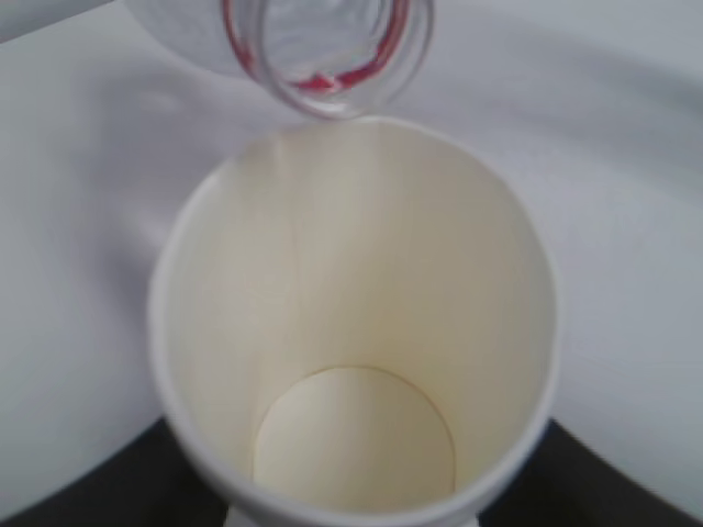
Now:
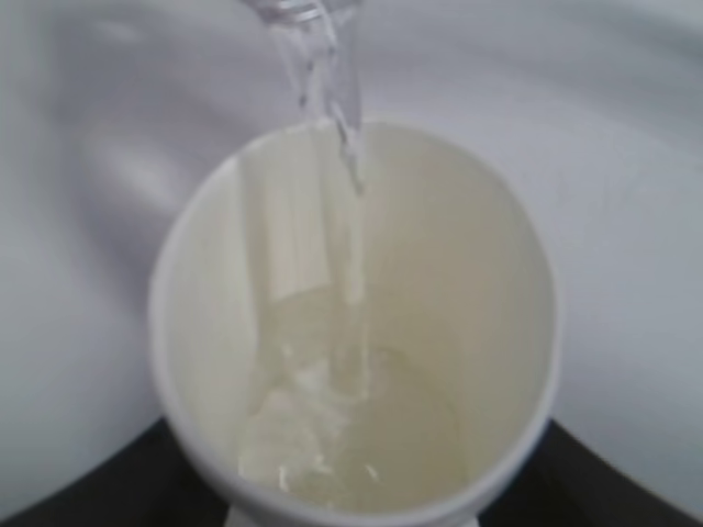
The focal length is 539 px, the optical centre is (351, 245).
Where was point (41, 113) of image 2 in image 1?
[82, 169]
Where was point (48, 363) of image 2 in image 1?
[88, 411]
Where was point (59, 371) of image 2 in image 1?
[98, 418]
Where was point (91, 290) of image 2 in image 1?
[128, 340]
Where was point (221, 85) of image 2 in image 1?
[248, 140]
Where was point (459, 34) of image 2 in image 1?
[472, 89]
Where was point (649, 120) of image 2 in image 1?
[657, 173]
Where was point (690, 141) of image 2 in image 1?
[697, 194]
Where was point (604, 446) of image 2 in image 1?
hidden
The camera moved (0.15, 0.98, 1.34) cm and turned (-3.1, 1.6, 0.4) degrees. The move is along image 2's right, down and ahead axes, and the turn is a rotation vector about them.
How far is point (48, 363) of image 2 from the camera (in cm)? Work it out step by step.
Same point in image 1: (88, 411)
Lens distortion: small
Corrected for the turn = (88, 411) rotated by (3.1, -1.6, -0.4) degrees = (74, 384)
Shift in x = 74 - 48 = 26 px
Pixels from centre = 74 - 351 = -277 px
Depth = (focal length * move right - pixels from centre * move ahead) / shift = (539 * 0.15 - (-277) * 1.34) / 26 = (80.85 - (-371.18)) / 26 = 452.03 / 26 = 17.4 cm
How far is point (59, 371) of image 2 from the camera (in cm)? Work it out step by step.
Same point in image 1: (98, 418)
Lens distortion: small
Corrected for the turn = (98, 418) rotated by (3.1, -1.6, -0.4) degrees = (85, 390)
Shift in x = 85 - 59 = 26 px
Pixels from centre = 85 - 351 = -266 px
Depth = (focal length * move right - pixels from centre * move ahead) / shift = (539 * 0.15 - (-266) * 1.34) / 26 = (80.85 - (-356.44)) / 26 = 437.29 / 26 = 16.8 cm
